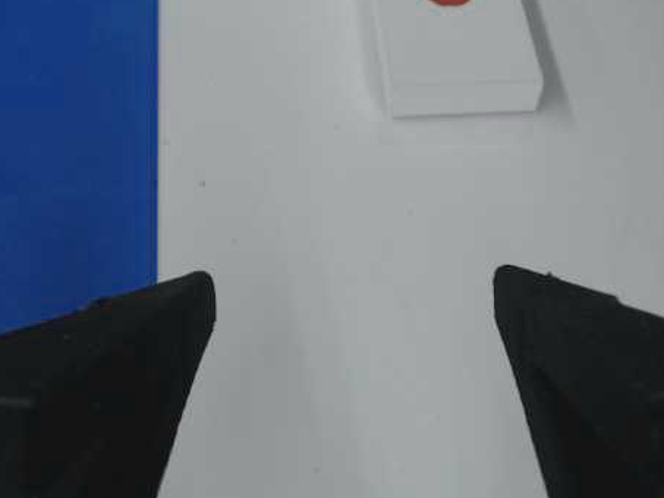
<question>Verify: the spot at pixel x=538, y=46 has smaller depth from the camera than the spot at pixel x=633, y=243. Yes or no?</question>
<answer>No.</answer>
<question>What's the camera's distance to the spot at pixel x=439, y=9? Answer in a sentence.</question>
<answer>It's about 14.2 in away.</answer>
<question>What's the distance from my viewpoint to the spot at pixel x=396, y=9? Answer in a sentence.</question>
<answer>It's roughly 14.3 in from the lens.</answer>
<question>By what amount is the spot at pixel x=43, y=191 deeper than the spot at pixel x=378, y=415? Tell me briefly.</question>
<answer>Estimated 2.2 in.</answer>
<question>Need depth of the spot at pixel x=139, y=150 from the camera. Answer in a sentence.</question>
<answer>Its depth is about 14.0 in.</answer>
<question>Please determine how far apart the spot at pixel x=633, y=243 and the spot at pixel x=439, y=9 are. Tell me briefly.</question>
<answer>Straight line: 4.6 in.</answer>
